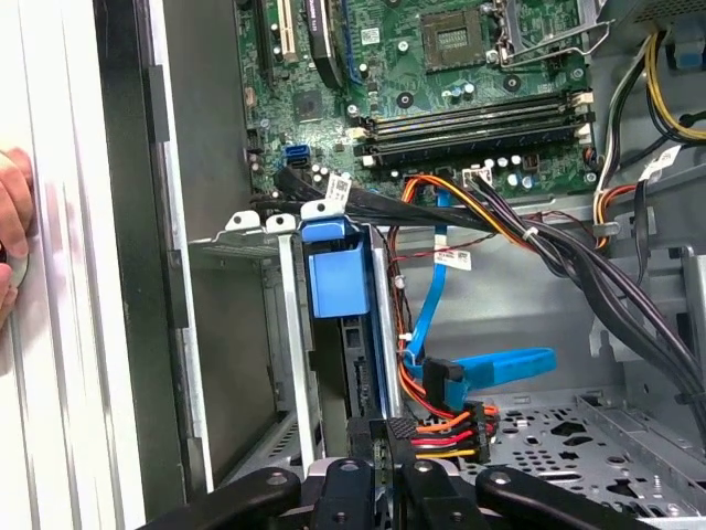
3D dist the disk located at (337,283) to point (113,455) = 31.1 cm
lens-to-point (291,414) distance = 30.7 cm
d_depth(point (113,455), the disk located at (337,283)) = 18.8 cm
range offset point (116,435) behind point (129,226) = 19.3 cm
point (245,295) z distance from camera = 30.1 cm
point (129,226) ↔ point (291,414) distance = 18.4 cm
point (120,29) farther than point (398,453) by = 4.3 cm
